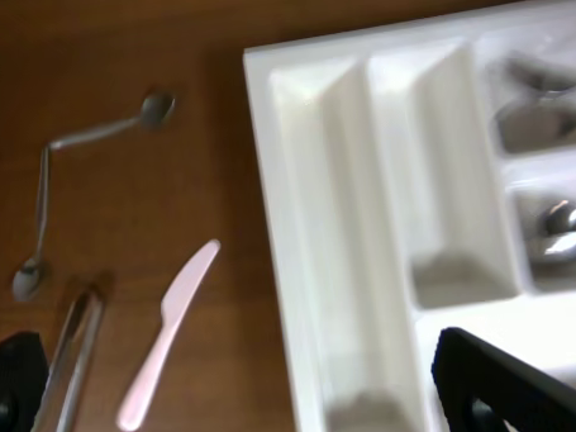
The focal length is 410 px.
<question>From the camera's view, to which side is the pink knife at column 186, row 281 displaced from the gripper, left or right?</question>
<answer>Left.</answer>
<question>Could a small leftward step, from the camera's view, help line the gripper up with the spoon at column 158, row 103?</question>
<answer>Yes.</answer>
<question>If the image were displayed upside down on a monitor, which of the spoon at column 158, row 103 or the pink knife at column 186, row 281 would a viewer see further down the screen?</question>
<answer>The spoon.</answer>
<question>Suppose the pink knife at column 186, row 281 gets nudged to the right in the picture; would it end up more centred?</question>
<answer>Yes.</answer>
